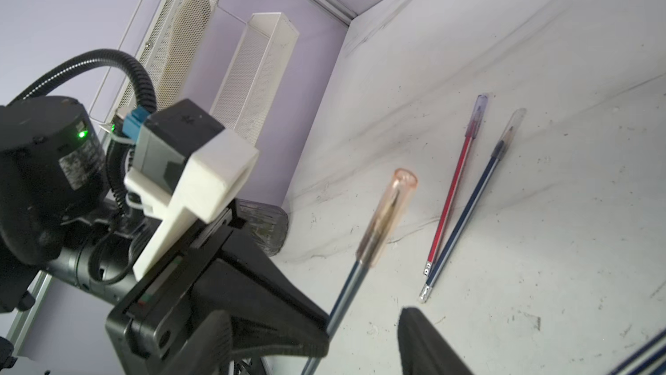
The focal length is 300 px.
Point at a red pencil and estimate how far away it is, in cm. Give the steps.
Location: (477, 113)
Edge pixels: (424, 273), (484, 94)
Size in pixels = √((484 - 424)² + (273 - 94)²) = 189 px
True size ≈ 19.3 cm
Depth = focal length · true size / size in pixels = 300 · 19.3 / 189 = 30.6 cm
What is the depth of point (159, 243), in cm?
15.1
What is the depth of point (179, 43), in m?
0.53
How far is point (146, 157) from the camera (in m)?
0.13
